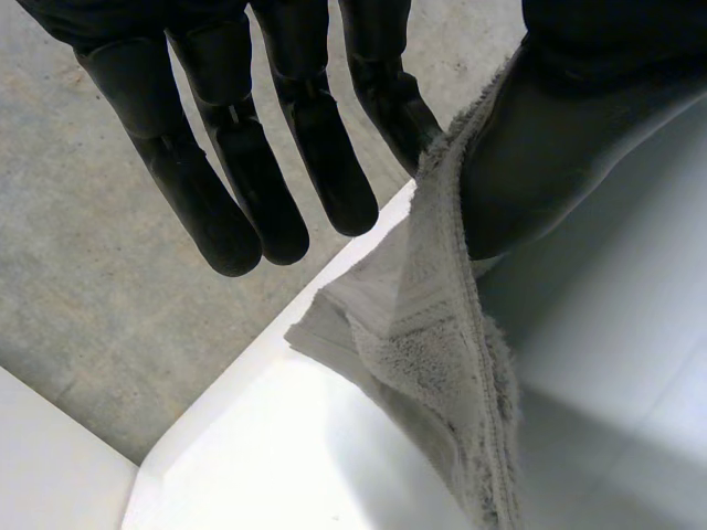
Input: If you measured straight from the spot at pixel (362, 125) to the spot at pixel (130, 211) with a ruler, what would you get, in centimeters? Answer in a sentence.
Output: Taking depth into account, the spot at pixel (362, 125) and the spot at pixel (130, 211) are 35.7 cm apart.
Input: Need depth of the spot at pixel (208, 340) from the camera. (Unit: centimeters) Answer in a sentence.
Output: In camera coordinates, the spot at pixel (208, 340) has a depth of 61.7 cm.
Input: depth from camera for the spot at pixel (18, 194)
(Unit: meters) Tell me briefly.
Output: The depth of the spot at pixel (18, 194) is 0.536 m.
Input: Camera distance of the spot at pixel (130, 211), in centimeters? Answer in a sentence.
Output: The estimated depth of the spot at pixel (130, 211) from the camera is 57.6 cm.
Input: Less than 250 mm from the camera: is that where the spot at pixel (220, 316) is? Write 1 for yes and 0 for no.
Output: 0
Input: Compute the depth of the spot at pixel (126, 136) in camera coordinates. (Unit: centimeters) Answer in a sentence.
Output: The distance between the lens and the spot at pixel (126, 136) is 57.0 cm.
